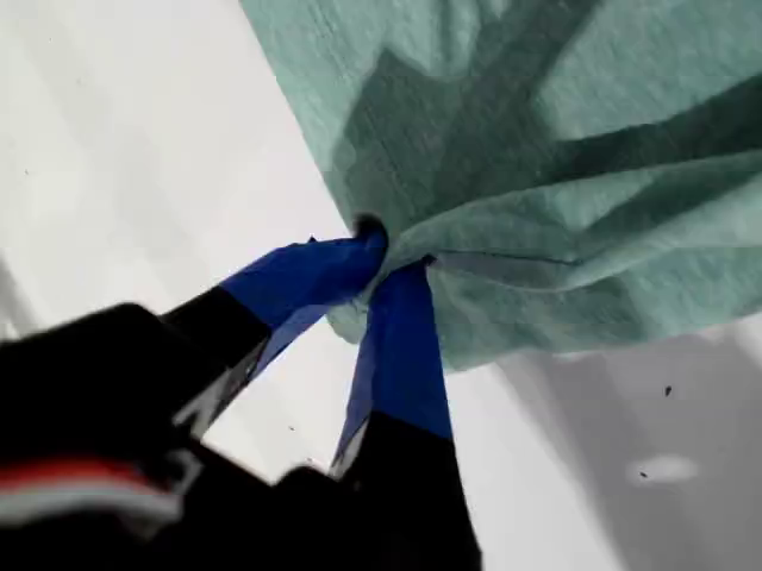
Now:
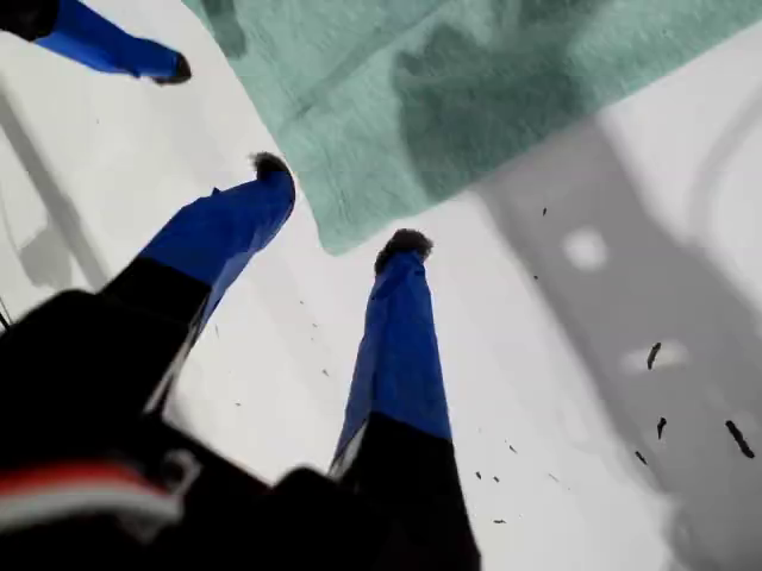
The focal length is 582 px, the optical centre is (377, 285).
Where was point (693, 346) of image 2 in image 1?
out of view
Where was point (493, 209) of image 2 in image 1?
[535, 374]
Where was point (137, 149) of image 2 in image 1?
[82, 225]
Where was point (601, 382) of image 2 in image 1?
out of view
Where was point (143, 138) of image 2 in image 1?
[88, 214]
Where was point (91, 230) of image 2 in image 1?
[37, 302]
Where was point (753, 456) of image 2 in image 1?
out of view
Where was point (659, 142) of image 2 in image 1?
out of view
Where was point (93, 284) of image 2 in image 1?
hidden
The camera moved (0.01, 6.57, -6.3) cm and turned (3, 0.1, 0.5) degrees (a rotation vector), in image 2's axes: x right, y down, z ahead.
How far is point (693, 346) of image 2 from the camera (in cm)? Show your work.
In image 1: out of view, so can't triangulate
Estimated depth ≈ 21.5 cm
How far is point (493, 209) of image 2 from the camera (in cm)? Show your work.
In image 1: (535, 374)
Lens distortion: small
With the camera's turn undone = (535, 374) rotated by (-3, -0.1, -0.5) degrees = (536, 404)
Shift in y = 404 - 209 = 195 px
Pixels from centre = 404 - 285 = 119 px
Depth = (focal length * move down - pixels from centre * move ahead) / shift = (582 * 6.57 - 119 * (-6.3)) / 195 = (3823.74 - (-749.7)) / 195 = 4573.44 / 195 = 23.5 cm
